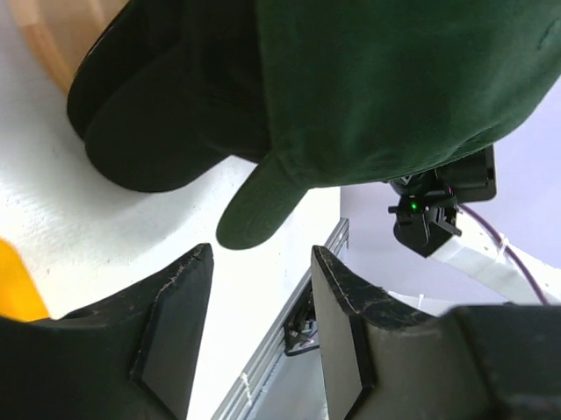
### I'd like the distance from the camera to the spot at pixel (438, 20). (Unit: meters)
0.105 meters

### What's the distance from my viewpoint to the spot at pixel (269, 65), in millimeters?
116 millimeters

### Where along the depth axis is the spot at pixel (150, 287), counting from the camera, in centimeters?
9.3 centimeters

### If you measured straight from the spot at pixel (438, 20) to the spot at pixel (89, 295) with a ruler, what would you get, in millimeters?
253 millimeters

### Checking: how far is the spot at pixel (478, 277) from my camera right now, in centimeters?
46.5 centimeters

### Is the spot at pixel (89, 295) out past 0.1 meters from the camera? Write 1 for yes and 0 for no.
1

